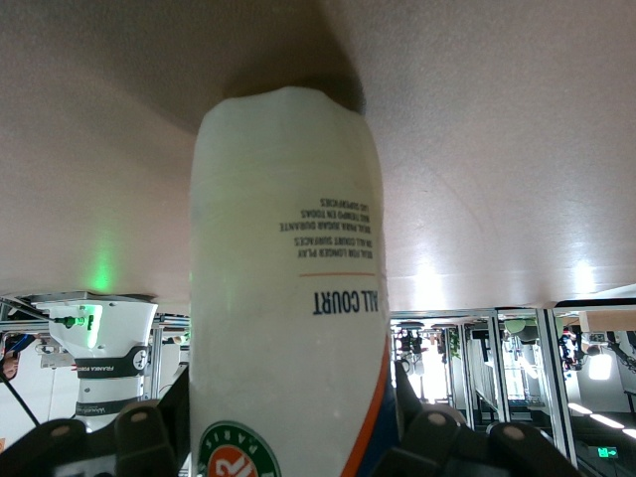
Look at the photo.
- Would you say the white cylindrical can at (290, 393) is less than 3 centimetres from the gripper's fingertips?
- no
